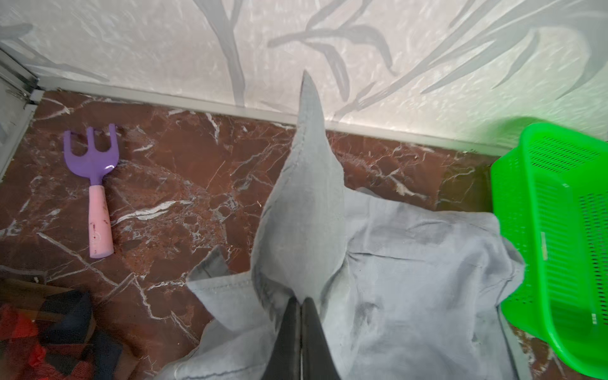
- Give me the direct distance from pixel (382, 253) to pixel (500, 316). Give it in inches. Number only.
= 9.1
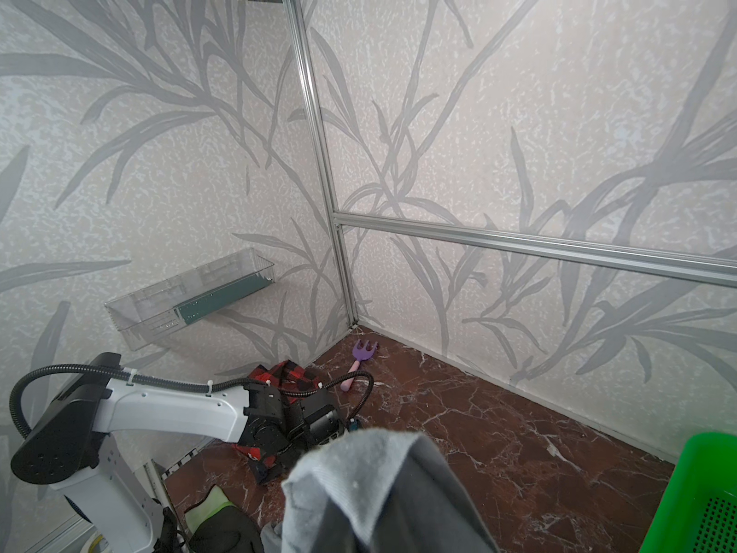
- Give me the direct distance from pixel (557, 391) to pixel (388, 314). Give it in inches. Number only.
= 20.8
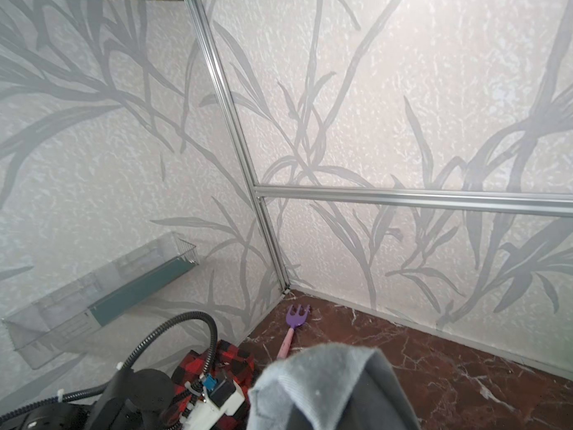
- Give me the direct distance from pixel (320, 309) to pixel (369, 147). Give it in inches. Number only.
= 21.6
